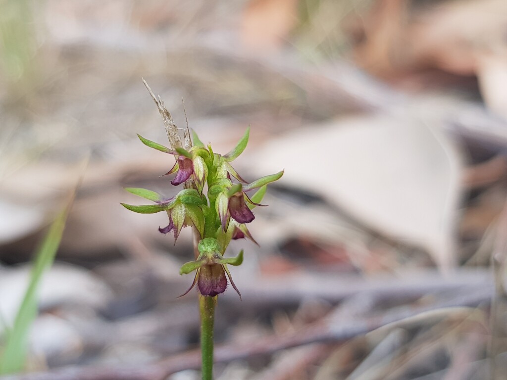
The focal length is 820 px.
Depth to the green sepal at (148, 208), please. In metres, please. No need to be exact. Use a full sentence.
The distance between the lens and the green sepal at (148, 208) is 0.09 m.
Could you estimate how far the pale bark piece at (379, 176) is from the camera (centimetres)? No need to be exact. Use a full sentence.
From the viewpoint of this photo, the pale bark piece at (379, 176) is 19 cm away.
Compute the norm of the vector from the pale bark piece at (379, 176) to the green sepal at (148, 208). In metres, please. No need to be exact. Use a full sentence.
distance from the pale bark piece at (379, 176) to the green sepal at (148, 208) is roughly 0.11 m
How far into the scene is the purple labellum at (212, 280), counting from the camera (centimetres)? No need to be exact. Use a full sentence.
The purple labellum at (212, 280) appears at a camera distance of 9 cm.
